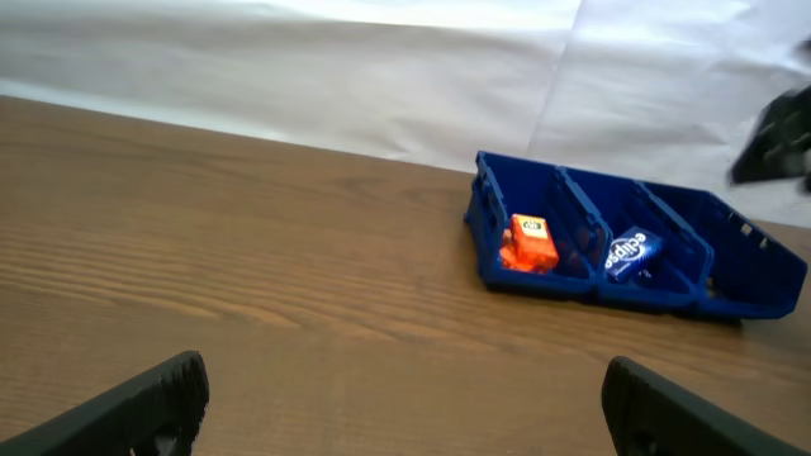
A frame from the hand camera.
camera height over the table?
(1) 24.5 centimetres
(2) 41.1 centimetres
1
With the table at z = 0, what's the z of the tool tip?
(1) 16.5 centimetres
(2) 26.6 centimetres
1
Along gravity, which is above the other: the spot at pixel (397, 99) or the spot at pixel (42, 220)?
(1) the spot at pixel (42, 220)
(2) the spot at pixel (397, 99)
2
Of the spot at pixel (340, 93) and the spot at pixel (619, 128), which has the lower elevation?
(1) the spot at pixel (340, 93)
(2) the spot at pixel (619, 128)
1
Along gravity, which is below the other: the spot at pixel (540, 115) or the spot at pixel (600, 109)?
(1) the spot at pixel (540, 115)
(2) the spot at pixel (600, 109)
1
